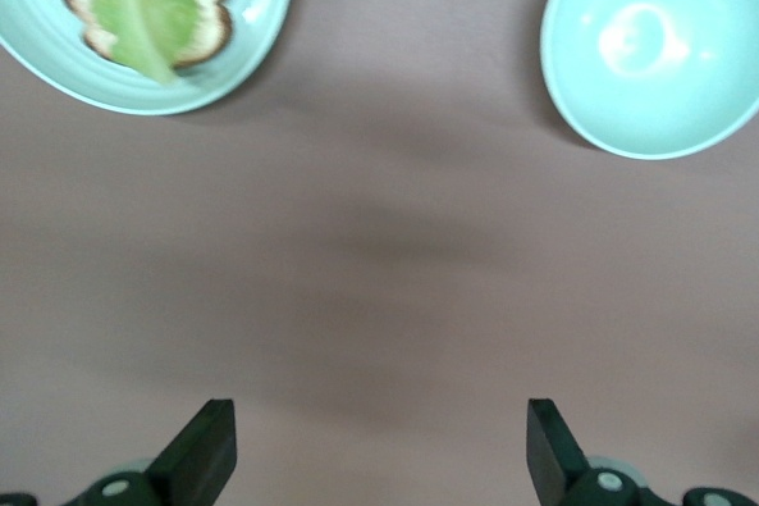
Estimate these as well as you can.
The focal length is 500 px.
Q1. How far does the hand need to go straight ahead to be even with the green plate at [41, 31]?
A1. 158 millimeters more.

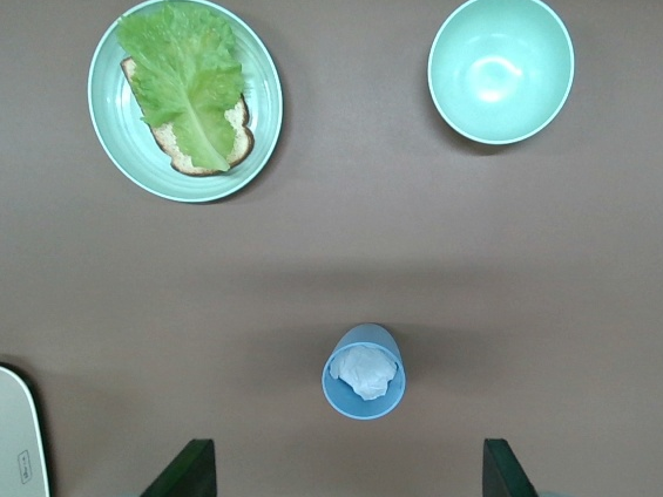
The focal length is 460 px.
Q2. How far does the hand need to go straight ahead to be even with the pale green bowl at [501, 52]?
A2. 313 millimeters more.

